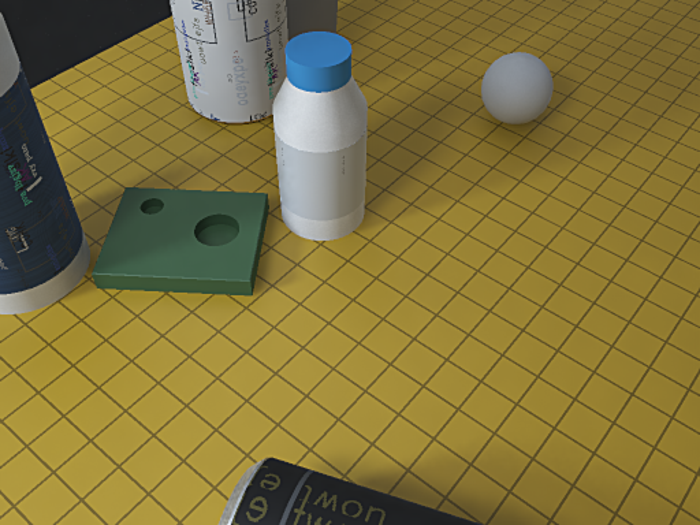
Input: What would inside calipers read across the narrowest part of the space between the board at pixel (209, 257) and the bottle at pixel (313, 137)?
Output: 7 millimetres
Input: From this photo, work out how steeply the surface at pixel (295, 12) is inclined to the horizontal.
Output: 88 degrees
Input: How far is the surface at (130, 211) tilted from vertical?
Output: 90 degrees
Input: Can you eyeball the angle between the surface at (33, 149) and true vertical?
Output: 0 degrees
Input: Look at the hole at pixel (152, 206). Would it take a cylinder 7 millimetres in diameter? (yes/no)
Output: yes
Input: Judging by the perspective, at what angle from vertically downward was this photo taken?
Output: 42 degrees
